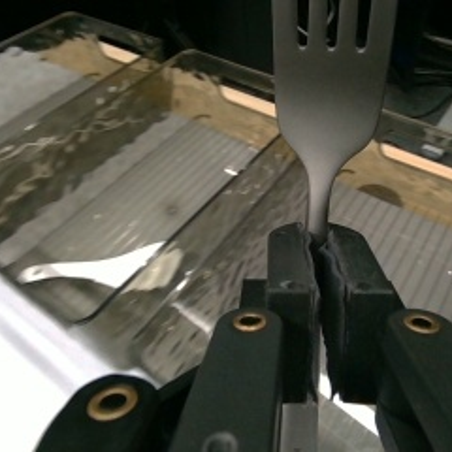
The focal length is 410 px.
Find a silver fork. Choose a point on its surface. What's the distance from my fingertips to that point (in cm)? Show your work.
Where the fingertips would meet: pixel (303, 249), depth ≈ 11.2 cm
Silver fork: pixel (328, 76), depth ≈ 9.0 cm
Ahead = object depth - fingertip depth = 9.0 - 11.2 = -2.2 cm
Right of the fingertips ≈ 0.4 cm
Down from the fingertips ≈ -4.0 cm
Straight-line distance = √(ahead² + right² + down²) = √((-2.2)² + 0.4² + (-4.0)²) = 4.6 cm
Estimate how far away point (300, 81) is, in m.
0.09
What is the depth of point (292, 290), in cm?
7.4
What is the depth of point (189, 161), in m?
0.41
